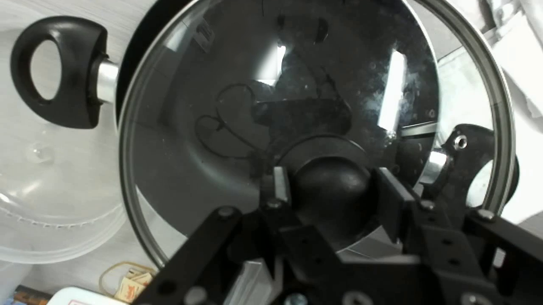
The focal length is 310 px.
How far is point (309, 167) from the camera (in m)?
0.15
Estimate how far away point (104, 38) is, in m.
0.23
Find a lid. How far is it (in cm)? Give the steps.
Location: (289, 84)
Edges: (121, 120), (511, 127)
Span in the image = sqrt((511 - 121)**2 + (127 - 120)**2) = 390 px
True span ~ 23.7 cm
Depth = focal length * true span / span in the image = 310 * 23.7 / 390 = 18.8 cm
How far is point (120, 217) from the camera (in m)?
0.36
